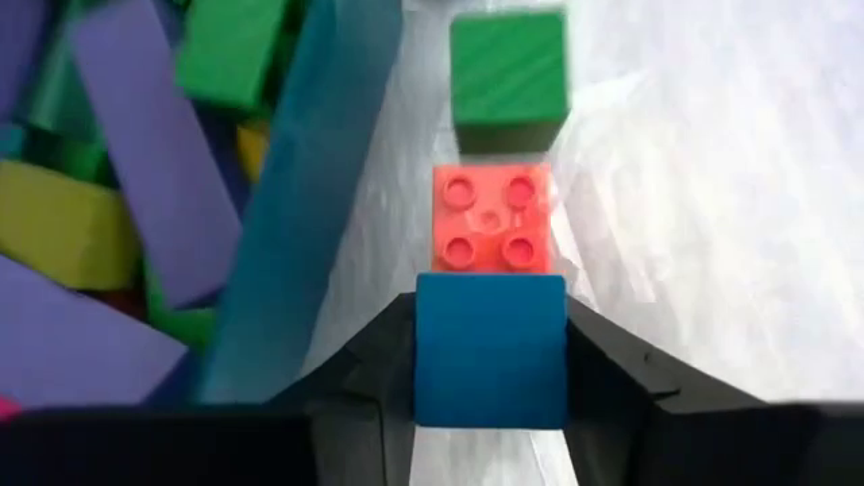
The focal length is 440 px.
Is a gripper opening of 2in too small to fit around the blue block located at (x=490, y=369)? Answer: no
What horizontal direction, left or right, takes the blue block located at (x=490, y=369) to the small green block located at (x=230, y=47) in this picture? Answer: left
